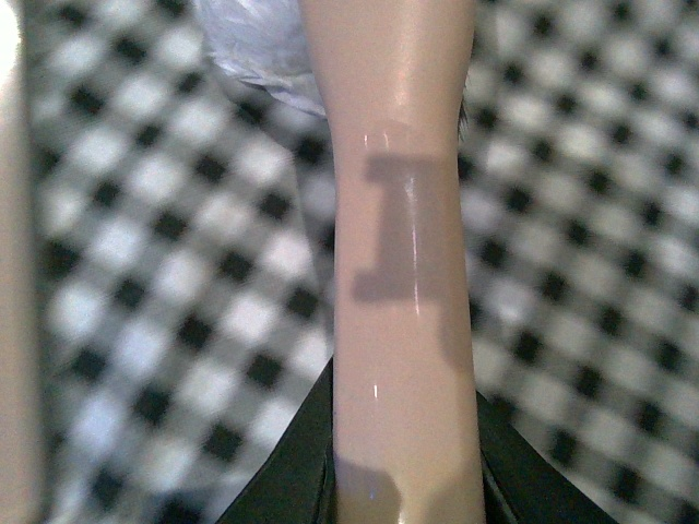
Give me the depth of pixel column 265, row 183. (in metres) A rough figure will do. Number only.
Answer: 0.13
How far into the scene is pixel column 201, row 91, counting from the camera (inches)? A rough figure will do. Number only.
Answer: 5
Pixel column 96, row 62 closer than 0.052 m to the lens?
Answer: No.
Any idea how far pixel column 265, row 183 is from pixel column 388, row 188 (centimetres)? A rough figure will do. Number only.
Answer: 6
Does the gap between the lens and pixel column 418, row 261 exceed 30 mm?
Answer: Yes.
